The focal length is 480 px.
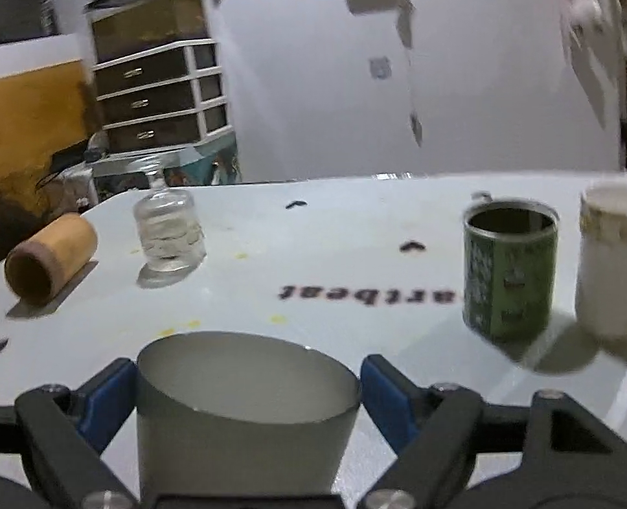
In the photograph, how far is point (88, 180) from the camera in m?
1.259

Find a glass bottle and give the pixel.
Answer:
(169,228)

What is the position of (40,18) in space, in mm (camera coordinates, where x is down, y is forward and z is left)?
(-824, 1328, 919)

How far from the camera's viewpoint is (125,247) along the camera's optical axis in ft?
1.995

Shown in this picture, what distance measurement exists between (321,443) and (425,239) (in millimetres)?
410

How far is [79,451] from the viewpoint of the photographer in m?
0.064

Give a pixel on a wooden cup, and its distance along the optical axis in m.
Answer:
[50, 257], 0.465 m

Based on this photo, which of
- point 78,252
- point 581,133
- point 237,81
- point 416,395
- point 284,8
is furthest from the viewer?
point 237,81

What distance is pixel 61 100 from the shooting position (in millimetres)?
1379

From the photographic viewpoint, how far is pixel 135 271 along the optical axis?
0.531 metres

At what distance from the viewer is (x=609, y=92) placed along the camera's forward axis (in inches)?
40.11

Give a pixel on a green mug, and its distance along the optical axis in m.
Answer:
[509,277], 0.306 m

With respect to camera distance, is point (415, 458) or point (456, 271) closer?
point (415, 458)

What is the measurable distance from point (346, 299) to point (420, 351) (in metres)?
0.097

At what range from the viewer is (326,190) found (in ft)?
2.291

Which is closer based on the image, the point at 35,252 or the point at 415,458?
the point at 415,458

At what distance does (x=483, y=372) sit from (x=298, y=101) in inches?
44.86

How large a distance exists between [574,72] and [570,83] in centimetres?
3.3

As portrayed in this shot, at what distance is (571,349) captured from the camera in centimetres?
30.3

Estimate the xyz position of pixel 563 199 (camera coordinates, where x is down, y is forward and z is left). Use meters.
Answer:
(-0.065, 0.542, -0.312)

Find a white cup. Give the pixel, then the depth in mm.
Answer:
(619, 260), 267 mm
